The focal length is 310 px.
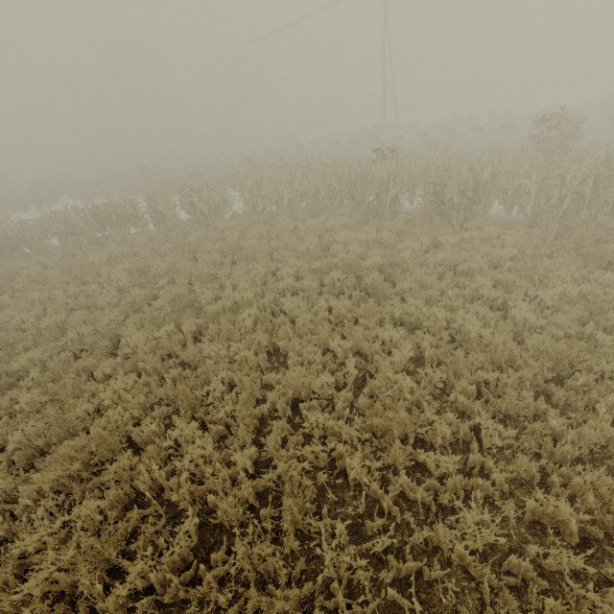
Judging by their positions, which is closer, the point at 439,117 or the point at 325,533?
the point at 325,533

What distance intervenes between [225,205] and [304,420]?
1495cm

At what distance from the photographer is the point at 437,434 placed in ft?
15.0

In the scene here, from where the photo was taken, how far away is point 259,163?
94.0 ft

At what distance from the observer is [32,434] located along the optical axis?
5473 mm

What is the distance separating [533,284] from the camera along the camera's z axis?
23.3 feet

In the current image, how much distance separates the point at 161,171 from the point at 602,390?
31.9m

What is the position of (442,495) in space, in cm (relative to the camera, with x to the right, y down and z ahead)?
(175, 243, 395)

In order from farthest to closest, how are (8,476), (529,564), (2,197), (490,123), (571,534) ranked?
(2,197) → (490,123) → (8,476) → (571,534) → (529,564)

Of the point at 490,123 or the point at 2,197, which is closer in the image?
the point at 490,123

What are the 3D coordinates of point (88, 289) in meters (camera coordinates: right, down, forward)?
(-7.45, -0.61, 10.48)

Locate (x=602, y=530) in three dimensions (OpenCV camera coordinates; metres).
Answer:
(3.41, 2.58, 3.55)

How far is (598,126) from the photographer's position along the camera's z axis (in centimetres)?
2205

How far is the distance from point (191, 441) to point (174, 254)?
8736 millimetres

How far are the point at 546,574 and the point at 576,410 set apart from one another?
2549 mm

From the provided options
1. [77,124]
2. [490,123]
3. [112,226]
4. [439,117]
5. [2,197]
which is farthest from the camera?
[77,124]

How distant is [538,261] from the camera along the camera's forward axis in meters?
7.66

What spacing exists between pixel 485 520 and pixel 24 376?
955 centimetres

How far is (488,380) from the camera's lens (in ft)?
16.9

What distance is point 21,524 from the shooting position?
4398mm
